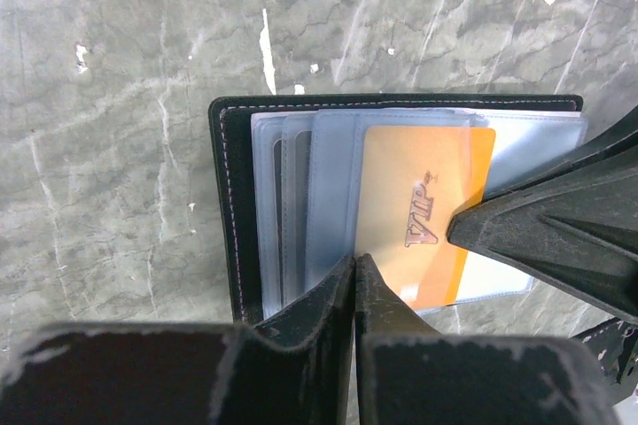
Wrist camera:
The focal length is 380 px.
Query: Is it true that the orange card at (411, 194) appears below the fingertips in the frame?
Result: No.
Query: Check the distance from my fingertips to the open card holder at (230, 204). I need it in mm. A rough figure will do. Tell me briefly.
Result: It measures 50mm.
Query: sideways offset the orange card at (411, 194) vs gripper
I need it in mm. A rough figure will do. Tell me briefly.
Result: Just about 22mm right.
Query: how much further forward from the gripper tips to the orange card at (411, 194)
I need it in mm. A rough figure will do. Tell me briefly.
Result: Roughly 20mm.
